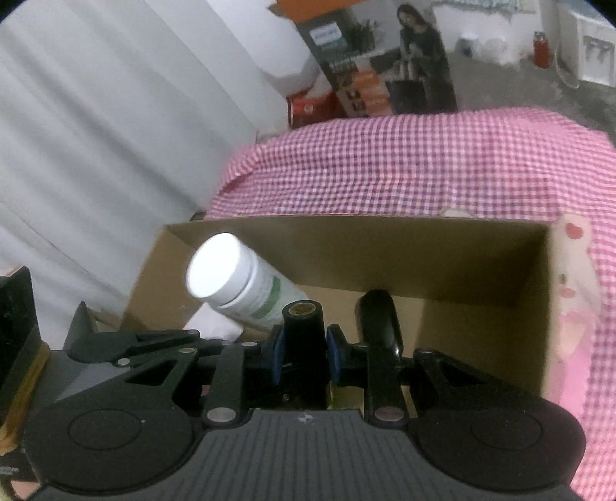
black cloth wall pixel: No black cloth wall in this image
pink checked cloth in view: Yes
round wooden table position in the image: Not in the image
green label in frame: Yes
